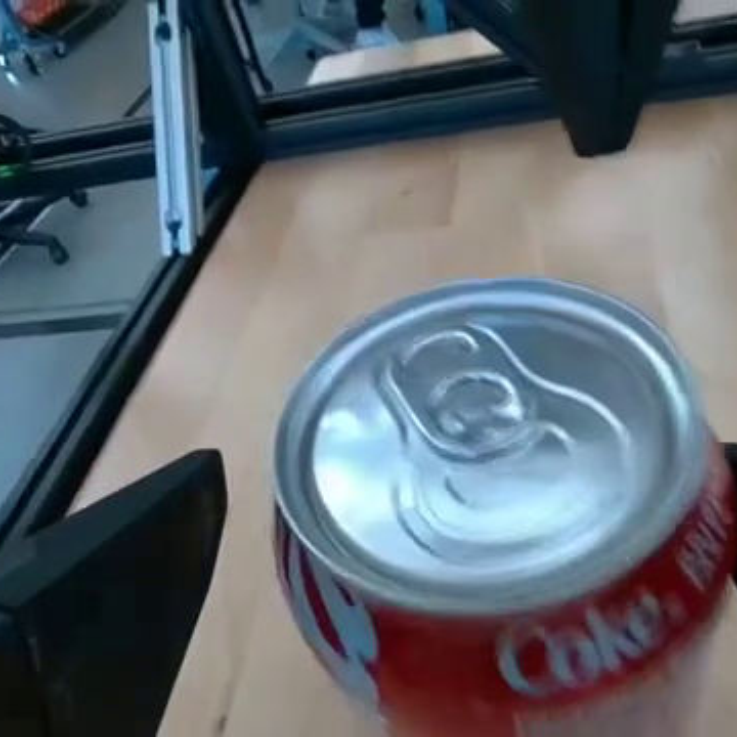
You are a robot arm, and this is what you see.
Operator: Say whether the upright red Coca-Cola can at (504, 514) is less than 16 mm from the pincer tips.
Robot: no
